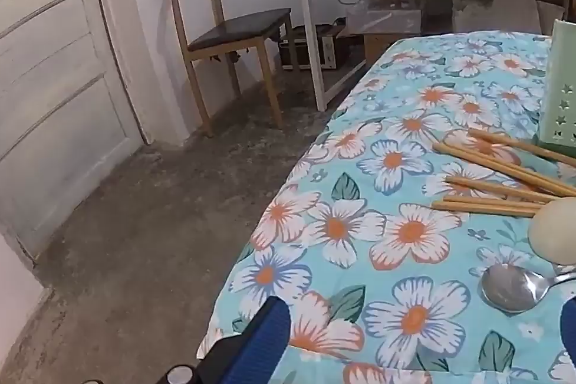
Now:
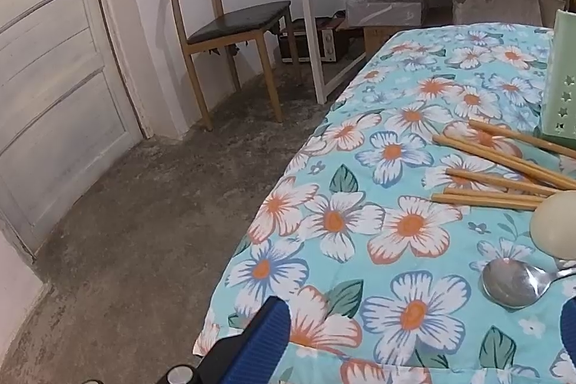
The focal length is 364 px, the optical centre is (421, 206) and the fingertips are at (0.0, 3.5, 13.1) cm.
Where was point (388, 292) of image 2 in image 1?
[389, 298]
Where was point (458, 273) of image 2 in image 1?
[459, 279]
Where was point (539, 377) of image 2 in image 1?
[538, 380]
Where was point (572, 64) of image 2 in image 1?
[569, 72]
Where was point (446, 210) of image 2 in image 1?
[446, 217]
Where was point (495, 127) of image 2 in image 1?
[494, 135]
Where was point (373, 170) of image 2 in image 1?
[374, 178]
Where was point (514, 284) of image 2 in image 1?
[514, 289]
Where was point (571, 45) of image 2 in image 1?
[569, 53]
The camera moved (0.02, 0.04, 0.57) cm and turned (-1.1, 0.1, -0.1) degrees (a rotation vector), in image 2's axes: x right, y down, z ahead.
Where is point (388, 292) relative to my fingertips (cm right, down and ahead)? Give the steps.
Same point in image 1: (389, 298)
Lens distortion: small
With the camera's turn undone = (389, 298) rotated by (1.1, -0.1, 0.1) degrees = (388, 291)
Shift in y = 291 - 292 = -1 px, too small to triangulate
Estimated depth: about 22.1 cm
Right of the camera: about -2.1 cm
Down from the camera: about 5.4 cm
Offset = (right, down, depth) - fingertips = (-2.1, 5.4, 22.1) - (0.0, 3.5, 13.1) = (-2.1, 1.9, 9.0) cm
Between the fingers? no
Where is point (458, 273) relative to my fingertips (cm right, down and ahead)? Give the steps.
Same point in image 1: (459, 279)
Lens distortion: small
With the camera's turn undone = (459, 279) rotated by (1.1, -0.1, 0.1) degrees = (458, 272)
Shift in y = 272 - 273 = -1 px, too small to triangulate
Estimated depth: about 22.9 cm
Right of the camera = (x - centre x) * depth / focal length = (458 - 421) * 22.9 / 364 = 2.3 cm
Down from the camera = (y - centre y) * depth / focal length = (273 - 206) * 22.9 / 364 = 4.2 cm
Offset = (right, down, depth) - fingertips = (2.3, 4.2, 22.9) - (0.0, 3.5, 13.1) = (2.3, 0.7, 9.8) cm
Between the fingers? no
